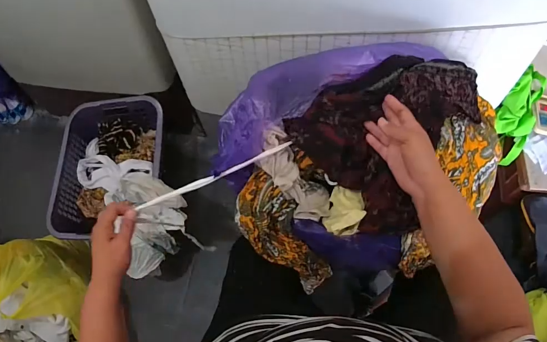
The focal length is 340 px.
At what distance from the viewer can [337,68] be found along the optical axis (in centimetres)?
56.0

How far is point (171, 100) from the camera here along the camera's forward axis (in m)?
1.416

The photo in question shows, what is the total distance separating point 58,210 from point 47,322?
43.1 centimetres

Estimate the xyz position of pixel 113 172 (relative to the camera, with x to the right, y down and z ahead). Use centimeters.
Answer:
(-55.7, 1.2, 110.3)

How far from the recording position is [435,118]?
45.7cm

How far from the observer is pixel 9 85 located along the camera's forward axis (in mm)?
1313

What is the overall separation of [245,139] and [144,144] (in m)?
0.768

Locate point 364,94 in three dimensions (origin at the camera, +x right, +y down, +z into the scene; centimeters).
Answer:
(13.9, -11.3, 49.5)

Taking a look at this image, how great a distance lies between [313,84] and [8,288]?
0.967 m

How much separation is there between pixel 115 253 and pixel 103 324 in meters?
0.103

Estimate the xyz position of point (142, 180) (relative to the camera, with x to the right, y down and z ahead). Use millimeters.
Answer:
(-399, 33, 992)

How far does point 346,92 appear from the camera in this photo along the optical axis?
501mm

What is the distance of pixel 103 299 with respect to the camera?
15.74 inches

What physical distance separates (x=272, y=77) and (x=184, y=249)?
2.836ft

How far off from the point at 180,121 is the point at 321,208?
1024mm

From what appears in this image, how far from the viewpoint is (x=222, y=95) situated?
996 mm

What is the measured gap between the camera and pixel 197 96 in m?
1.059

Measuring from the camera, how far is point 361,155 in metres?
0.518
